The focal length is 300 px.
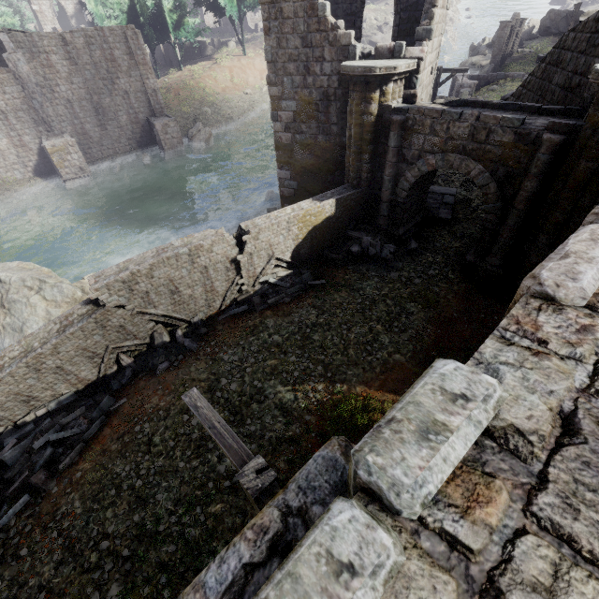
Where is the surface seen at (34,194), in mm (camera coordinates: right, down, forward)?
(-23588, -9360, 26625)

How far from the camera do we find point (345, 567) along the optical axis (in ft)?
2.72

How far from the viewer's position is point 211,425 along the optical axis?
3.34 metres

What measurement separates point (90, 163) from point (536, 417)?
38.6 meters

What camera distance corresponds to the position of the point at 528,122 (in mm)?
8398

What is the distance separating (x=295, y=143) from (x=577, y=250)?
1382 cm

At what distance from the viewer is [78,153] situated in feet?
87.5

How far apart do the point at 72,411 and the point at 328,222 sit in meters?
10.7

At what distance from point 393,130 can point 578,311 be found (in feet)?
35.2

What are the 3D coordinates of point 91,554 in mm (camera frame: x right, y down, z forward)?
(-4487, 5495, 6453)

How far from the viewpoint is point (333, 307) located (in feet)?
35.1

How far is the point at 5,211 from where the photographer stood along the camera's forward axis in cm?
2489

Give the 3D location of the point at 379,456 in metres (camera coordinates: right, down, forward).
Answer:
(0.27, 0.52, 0.99)

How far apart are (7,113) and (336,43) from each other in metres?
30.4

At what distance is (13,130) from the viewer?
25.9 metres

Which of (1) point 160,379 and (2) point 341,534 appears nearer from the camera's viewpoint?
(2) point 341,534

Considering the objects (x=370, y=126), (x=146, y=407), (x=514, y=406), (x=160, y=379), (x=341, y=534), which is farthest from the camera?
(x=370, y=126)

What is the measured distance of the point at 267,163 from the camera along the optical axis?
28781 mm

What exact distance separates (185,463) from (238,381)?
2.45m

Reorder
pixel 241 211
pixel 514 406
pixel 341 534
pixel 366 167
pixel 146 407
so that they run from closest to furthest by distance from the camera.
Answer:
pixel 341 534
pixel 514 406
pixel 146 407
pixel 366 167
pixel 241 211

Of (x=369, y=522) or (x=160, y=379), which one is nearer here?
(x=369, y=522)

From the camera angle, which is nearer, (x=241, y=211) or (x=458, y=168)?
(x=458, y=168)

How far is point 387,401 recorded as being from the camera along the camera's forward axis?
321 inches
